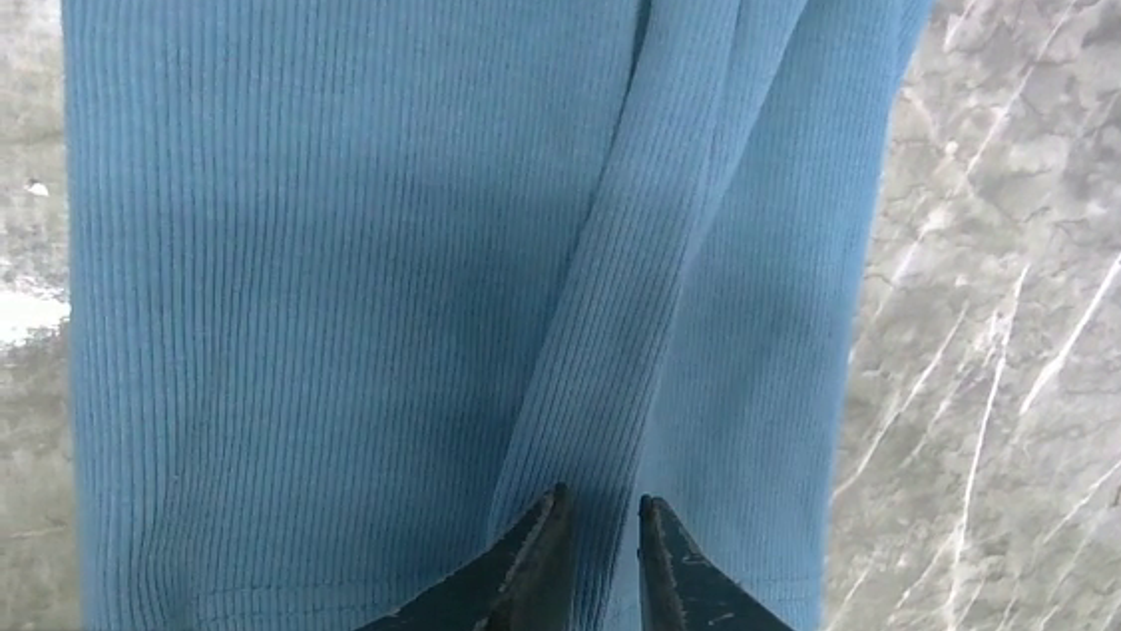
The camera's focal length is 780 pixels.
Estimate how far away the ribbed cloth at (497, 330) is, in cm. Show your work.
Physical span ≈ 15.7 cm
Edges: (72, 330), (849, 330)
Span in the image = 849 - 72 = 777 px
Distance = focal length × physical span / span in the image = 780 × 15.7 / 777 = 15.8 cm
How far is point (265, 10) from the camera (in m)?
0.121
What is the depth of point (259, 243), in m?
0.132
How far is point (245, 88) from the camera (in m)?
0.124
